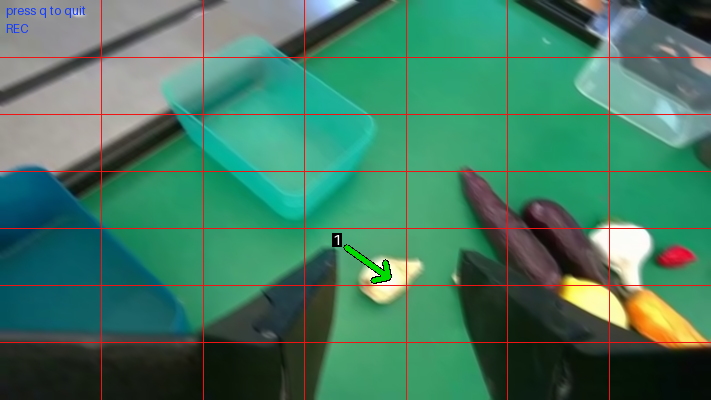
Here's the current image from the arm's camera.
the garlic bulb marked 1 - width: 4.7 cm
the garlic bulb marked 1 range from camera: 31.5 cm
